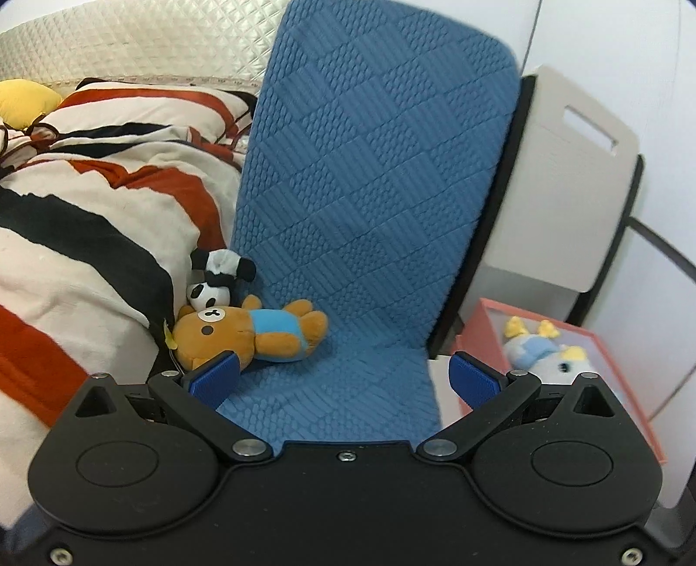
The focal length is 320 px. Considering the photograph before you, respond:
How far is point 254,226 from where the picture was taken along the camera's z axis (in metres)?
0.486

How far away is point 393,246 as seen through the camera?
19.47 inches

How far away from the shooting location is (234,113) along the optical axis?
852 mm

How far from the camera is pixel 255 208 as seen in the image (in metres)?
0.474

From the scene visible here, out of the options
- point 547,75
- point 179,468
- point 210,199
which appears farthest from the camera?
point 210,199

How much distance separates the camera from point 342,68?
0.391 meters

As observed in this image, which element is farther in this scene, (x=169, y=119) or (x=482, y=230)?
(x=169, y=119)

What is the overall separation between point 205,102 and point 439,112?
0.693 metres

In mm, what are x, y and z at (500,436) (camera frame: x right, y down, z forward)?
(33, 34, 62)

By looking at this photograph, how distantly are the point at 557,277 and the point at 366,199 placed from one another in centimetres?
39.5

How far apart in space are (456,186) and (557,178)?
192 millimetres

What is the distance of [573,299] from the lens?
24.12 inches

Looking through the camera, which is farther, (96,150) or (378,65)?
(96,150)

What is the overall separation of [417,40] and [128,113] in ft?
2.552

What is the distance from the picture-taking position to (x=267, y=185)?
1.507 ft

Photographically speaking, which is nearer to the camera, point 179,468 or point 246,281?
point 179,468

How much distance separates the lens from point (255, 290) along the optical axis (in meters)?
0.521

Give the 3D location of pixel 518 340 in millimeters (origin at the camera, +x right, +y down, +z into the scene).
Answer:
(295, 102, 523)

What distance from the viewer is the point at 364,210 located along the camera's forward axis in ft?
1.550

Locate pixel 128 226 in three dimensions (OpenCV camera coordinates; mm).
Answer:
(-301, -76, 368)

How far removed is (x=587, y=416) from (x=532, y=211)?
19.67 inches

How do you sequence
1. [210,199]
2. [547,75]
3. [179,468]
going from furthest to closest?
[210,199] > [547,75] > [179,468]

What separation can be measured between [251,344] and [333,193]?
9.44 inches
